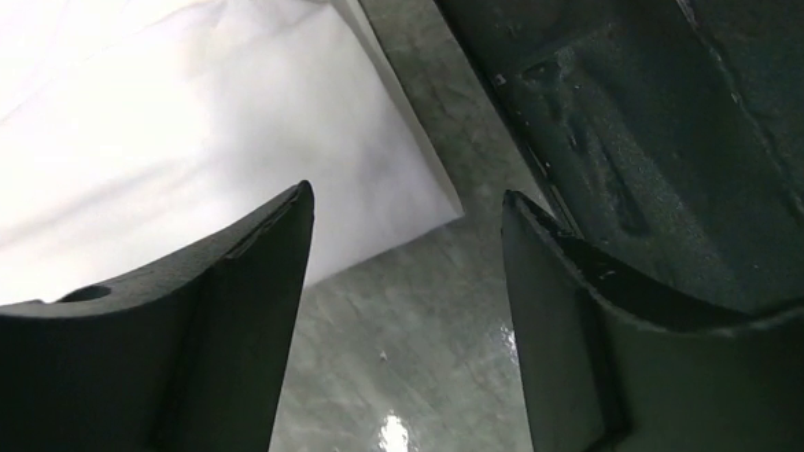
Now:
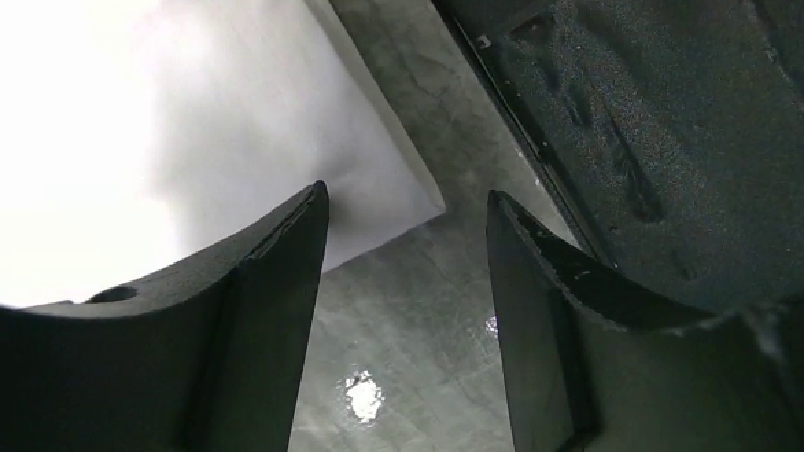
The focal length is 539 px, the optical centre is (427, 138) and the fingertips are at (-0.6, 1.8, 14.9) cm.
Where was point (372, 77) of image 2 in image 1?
[409, 103]
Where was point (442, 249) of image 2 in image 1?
[459, 249]
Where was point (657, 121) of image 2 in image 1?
[642, 150]
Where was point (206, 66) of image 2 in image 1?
[281, 90]
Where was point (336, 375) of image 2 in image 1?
[365, 354]
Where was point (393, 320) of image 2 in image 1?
[416, 309]
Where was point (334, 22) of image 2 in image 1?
[381, 59]
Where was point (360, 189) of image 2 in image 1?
[393, 193]
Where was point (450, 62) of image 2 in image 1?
[473, 95]
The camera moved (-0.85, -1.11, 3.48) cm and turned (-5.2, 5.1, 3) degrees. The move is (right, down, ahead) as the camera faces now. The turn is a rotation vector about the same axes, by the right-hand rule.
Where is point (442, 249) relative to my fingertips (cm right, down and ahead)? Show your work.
Same point in image 1: (459, 249)
Lens distortion: small
With the camera's turn undone = (459, 249) rotated by (5.2, -5.1, -3) degrees = (415, 198)
Parallax in y = 198 − 249 = -51 px
Pixels from centre = 198 − 138 = 60 px
Depth = (focal length × move down − pixels from centre × move ahead) ÷ parallax = (539 × (-1.11) − 60 × 3.48) ÷ (-51) = (-598.29 − 208.8) ÷ (-51) = -807.09 ÷ (-51) = 15.8 cm
Right of the camera = (x − centre x) × depth ÷ focal length = (442 − 427) × 15.8 ÷ 539 = 0.4 cm
Down from the camera = (y − centre y) × depth ÷ focal length = (249 − 138) × 15.8 ÷ 539 = 3.3 cm
From the fingertips = (right, down, depth) − fingertips = (0.4, 3.3, 15.8) − (-0.6, 1.8, 14.9) = (1.0, 1.5, 0.9) cm
Between the fingers? maybe
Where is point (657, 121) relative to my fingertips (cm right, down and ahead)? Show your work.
Same point in image 1: (642, 150)
Lens distortion: small
With the camera's turn undone = (642, 150) rotated by (5.2, -5.1, -3) degrees = (588, 92)
Parallax in x = 588 − 657 = -69 px
Pixels from centre = 588 − 427 = 161 px
Depth = (focal length × move right − pixels from centre × move ahead) ÷ parallax = (539 × (-0.85) − 161 × 3.48) ÷ (-69) = (-458.15 − 560.28) ÷ (-69) = -1018.43 ÷ (-69) = 14.8 cm
Right of the camera = (x − centre x) × depth ÷ focal length = (657 − 427) × 14.8 ÷ 539 = 6.3 cm
Down from the camera = (y − centre y) × depth ÷ focal length = (121 − 138) × 14.8 ÷ 539 = -0.5 cm
From the fingertips = (right, down, depth) − fingertips = (6.3, -0.5, 14.8) − (-0.6, 1.8, 14.9) = (6.9, -2.3, -0.1) cm
Between the fingers? no
